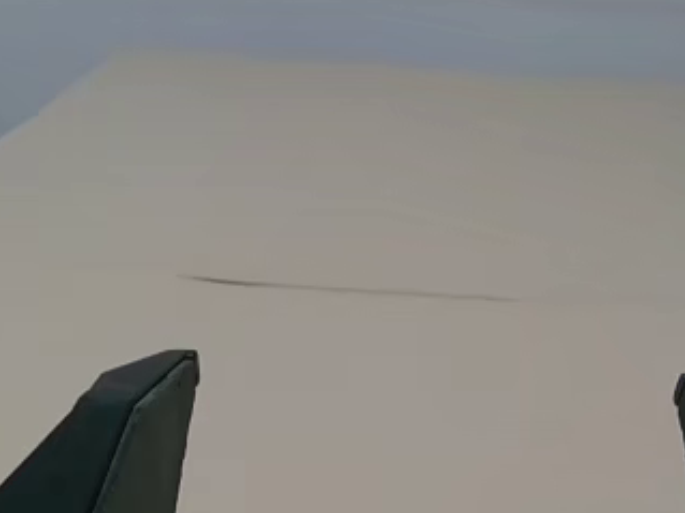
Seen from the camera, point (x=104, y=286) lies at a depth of 43.9 centimeters.
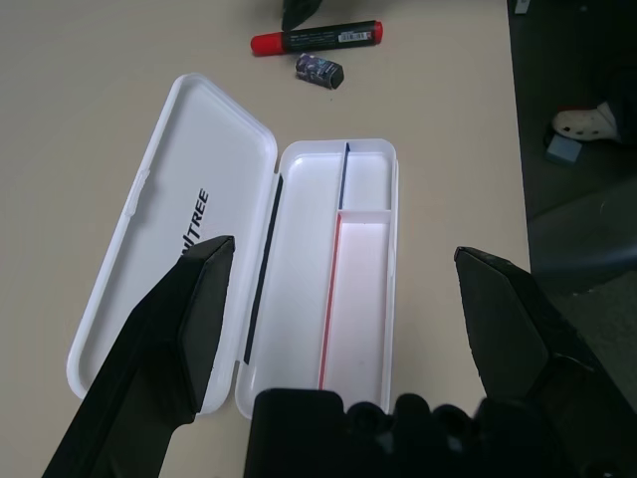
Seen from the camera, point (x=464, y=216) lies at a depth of 26.1 centimeters.
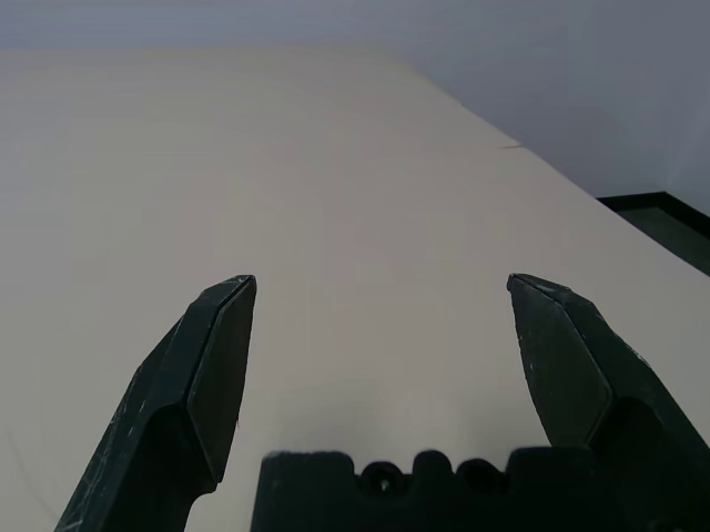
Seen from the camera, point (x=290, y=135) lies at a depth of 47.8 centimeters.
